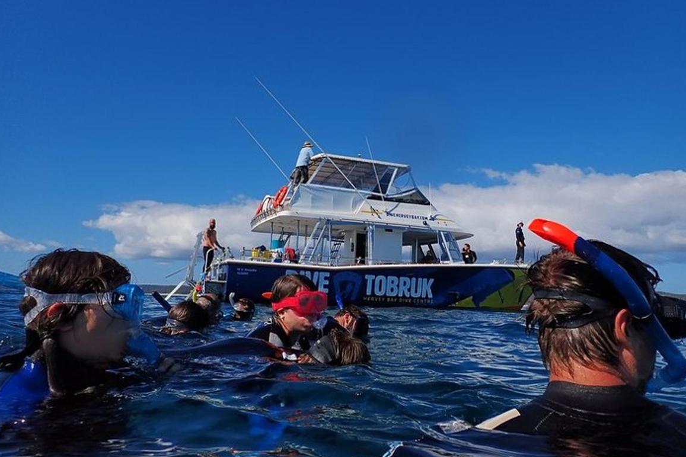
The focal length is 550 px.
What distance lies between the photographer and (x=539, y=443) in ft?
6.06

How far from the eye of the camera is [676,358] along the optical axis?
1.95 meters

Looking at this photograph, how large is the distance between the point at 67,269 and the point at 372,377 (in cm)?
252

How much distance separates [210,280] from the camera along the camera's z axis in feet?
53.8

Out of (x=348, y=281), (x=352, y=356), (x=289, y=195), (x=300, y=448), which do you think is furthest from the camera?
(x=289, y=195)

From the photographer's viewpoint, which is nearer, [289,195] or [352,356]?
[352,356]

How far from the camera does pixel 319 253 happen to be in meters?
18.0

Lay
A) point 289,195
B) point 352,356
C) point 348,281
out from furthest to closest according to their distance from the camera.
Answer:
point 289,195
point 348,281
point 352,356

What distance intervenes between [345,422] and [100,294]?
142cm

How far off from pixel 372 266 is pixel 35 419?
13.5 meters

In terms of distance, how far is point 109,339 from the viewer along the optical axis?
269cm

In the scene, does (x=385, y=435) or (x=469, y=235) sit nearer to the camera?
(x=385, y=435)

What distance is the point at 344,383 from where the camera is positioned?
12.8ft

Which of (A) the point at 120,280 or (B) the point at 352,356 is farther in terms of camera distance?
(B) the point at 352,356

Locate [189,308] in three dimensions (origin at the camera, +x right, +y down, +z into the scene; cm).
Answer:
(-189, 98, 676)

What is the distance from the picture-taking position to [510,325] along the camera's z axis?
10925mm

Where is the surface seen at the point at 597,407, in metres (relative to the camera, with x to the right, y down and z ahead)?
(0.85, 0.59, 1.83)

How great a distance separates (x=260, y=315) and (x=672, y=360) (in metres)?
10.8

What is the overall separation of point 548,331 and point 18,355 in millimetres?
2441

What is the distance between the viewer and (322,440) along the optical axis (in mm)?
2592

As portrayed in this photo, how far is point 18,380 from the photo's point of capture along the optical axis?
261cm

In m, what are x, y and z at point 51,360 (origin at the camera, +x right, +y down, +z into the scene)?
(-1.35, 0.61, 2.54)

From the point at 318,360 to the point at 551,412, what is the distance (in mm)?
2562
